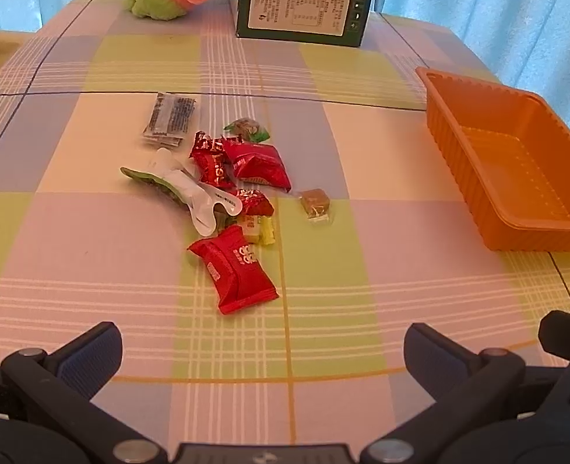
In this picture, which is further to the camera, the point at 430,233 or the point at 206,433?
the point at 430,233

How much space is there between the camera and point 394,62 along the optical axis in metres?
0.645

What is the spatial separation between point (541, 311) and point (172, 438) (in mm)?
328

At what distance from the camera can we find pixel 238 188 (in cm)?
39.1

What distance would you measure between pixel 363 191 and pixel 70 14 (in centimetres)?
59.0

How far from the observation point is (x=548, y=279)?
37.7 cm

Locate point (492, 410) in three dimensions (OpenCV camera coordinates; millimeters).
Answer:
(41, 35, 74)

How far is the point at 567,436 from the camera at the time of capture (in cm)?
5.7

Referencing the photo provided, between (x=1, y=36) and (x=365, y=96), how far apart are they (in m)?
1.029

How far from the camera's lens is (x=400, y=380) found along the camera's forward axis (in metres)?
0.290

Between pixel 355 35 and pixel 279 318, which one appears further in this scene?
pixel 355 35

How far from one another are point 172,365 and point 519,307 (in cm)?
29.6

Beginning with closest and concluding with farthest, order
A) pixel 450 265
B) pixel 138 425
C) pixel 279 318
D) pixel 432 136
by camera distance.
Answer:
pixel 138 425
pixel 279 318
pixel 450 265
pixel 432 136

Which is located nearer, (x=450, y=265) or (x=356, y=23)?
(x=450, y=265)

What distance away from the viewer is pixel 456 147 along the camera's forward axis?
16.81 inches

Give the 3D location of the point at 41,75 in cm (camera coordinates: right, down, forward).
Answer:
(-31.7, -20.3, 47.9)

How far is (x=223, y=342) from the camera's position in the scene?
0.290m

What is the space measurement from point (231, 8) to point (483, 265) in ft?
1.983

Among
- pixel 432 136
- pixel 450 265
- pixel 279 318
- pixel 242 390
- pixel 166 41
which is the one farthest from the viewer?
pixel 166 41

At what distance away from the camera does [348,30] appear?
0.632m

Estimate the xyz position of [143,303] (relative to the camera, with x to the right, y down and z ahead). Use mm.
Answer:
(-101, 52, 299)

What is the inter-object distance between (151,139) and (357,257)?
22.6cm

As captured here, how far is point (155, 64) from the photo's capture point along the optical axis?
1.721 feet
